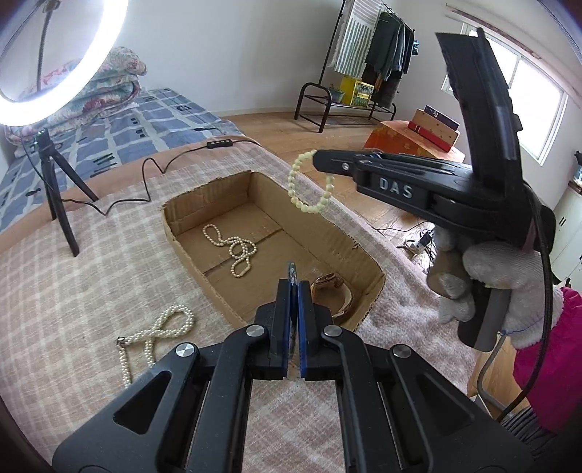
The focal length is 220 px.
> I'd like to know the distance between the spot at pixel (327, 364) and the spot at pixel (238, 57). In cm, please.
Approx. 187.8 cm
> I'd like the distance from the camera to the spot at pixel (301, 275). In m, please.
Approx. 0.299 m
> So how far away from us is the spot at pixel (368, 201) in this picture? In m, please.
Approx. 1.126 m
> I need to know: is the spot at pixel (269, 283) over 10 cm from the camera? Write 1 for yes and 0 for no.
1
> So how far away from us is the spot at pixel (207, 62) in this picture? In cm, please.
Approx. 118.3 cm
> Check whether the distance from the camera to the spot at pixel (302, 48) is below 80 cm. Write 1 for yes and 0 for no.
0
